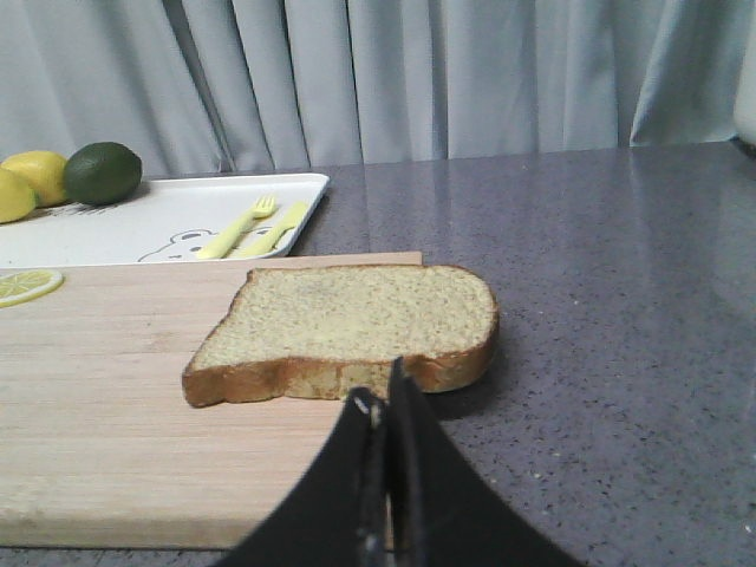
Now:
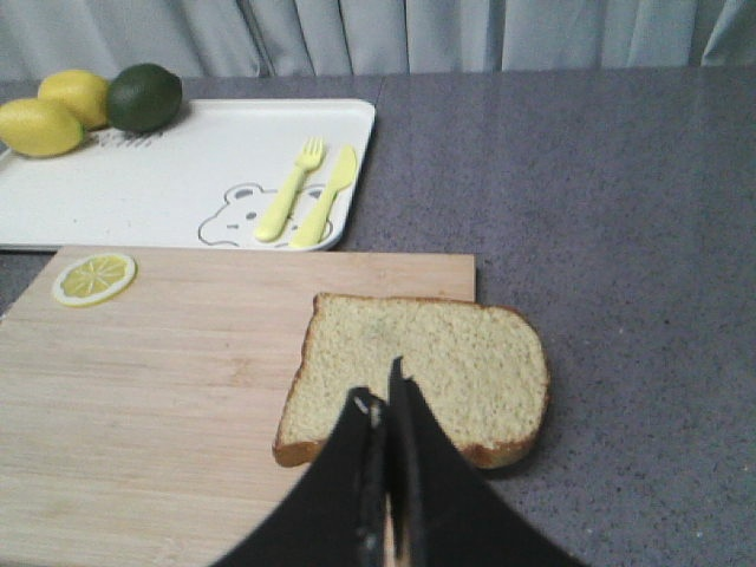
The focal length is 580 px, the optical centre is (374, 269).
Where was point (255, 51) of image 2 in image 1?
[219, 149]
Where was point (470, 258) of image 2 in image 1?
[418, 253]
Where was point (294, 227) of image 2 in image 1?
[239, 252]
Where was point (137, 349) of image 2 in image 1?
[46, 332]
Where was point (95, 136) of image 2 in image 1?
[48, 210]
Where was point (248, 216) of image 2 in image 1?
[193, 249]
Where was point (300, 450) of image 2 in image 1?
[215, 377]
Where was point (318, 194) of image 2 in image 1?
[265, 231]
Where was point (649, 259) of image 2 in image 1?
[598, 255]
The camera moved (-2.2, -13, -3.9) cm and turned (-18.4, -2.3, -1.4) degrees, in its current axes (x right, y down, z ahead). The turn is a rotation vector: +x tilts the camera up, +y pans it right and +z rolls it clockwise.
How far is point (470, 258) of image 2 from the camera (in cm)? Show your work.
Same point in image 1: (418, 253)
Lens distortion: small
Without the rotation = (418, 253) rotated by (18.4, 2.3, 1.4) degrees = (448, 59)
Shift in y = 59 − 258 = -199 px
Pixels from centre = 59 − 269 = -210 px
Depth = (focal length × move down − pixels from centre × move ahead) ÷ shift = (580 × (-13) − (-210) × (-3.9)) ÷ (-199) = (-7540 − 819) ÷ (-199) = -8359 ÷ (-199) = 42.0 cm
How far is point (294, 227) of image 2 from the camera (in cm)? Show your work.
Same point in image 1: (239, 252)
Lens distortion: small
Without the rotation = (239, 252) rotated by (18.4, 2.3, 1.4) degrees = (258, 55)
Shift in y = 55 − 227 = -172 px
Pixels from centre = 55 − 269 = -214 px
Depth = (focal length × move down − pixels from centre × move ahead) ÷ shift = (580 × (-13) − (-214) × (-3.9)) ÷ (-172) = (-7540 − 834.6) ÷ (-172) = -8374.6 ÷ (-172) = 48.7 cm
